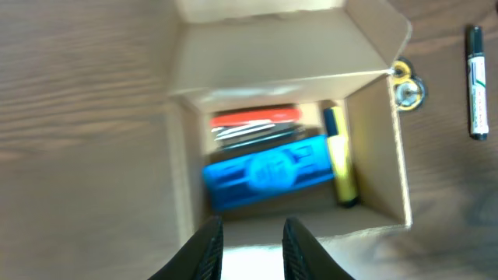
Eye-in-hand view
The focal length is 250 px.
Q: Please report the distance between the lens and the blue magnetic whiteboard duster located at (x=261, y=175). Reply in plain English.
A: From the lens, the blue magnetic whiteboard duster located at (x=261, y=175) is about 282 mm away.
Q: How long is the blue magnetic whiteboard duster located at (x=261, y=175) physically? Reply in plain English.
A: The longest side of the blue magnetic whiteboard duster located at (x=261, y=175) is approximately 144 mm.
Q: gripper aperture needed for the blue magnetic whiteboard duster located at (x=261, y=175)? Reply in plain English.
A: The blue magnetic whiteboard duster located at (x=261, y=175) is approximately 51 mm in width.
